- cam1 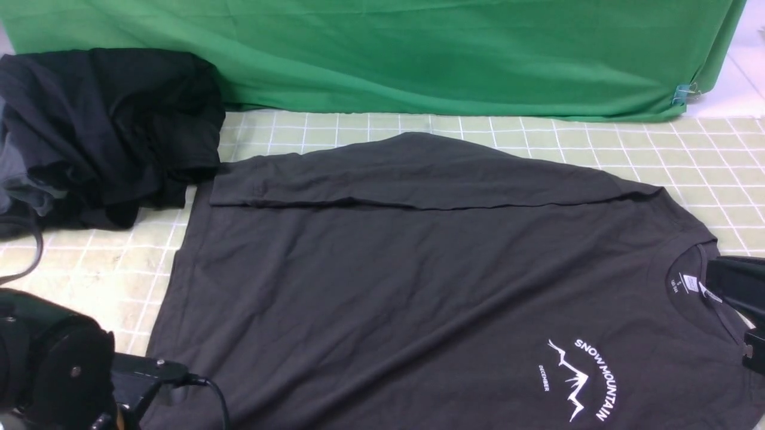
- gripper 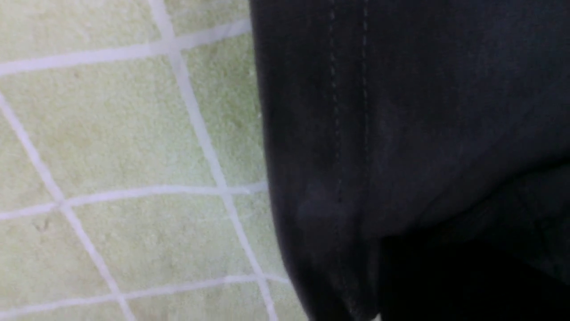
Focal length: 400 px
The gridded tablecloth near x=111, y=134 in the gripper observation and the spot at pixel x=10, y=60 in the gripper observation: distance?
2.7cm
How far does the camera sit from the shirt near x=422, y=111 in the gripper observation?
9.3cm
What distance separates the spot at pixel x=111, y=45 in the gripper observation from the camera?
9.1cm
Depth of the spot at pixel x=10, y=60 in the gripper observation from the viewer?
9.2cm
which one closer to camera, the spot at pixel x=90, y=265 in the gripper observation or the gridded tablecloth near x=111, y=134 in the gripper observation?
the gridded tablecloth near x=111, y=134 in the gripper observation
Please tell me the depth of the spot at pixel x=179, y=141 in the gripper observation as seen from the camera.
10.5cm
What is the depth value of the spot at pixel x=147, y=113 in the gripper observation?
10.0cm
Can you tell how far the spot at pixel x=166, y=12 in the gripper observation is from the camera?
8.7cm
